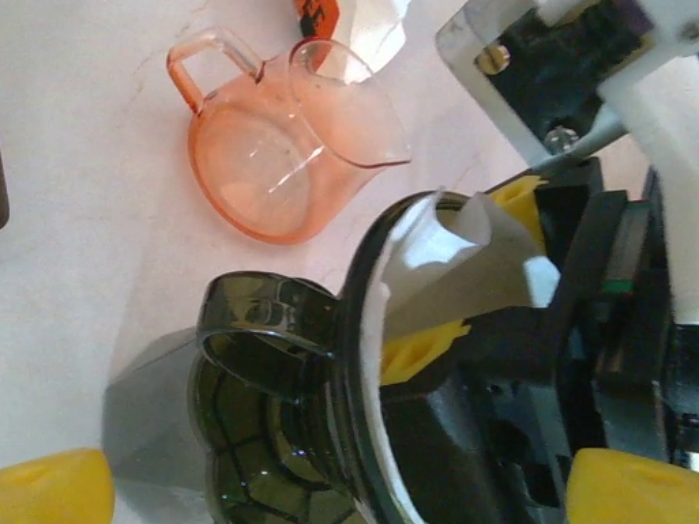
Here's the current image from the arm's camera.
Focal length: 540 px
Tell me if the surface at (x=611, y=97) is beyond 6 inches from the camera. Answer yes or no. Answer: no
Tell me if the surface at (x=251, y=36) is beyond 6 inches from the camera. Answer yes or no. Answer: yes
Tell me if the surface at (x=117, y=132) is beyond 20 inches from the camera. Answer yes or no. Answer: no
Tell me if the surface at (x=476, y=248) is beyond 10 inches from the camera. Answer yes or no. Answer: no
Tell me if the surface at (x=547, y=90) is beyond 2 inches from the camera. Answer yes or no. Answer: yes
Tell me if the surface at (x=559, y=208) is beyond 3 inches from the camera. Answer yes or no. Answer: yes
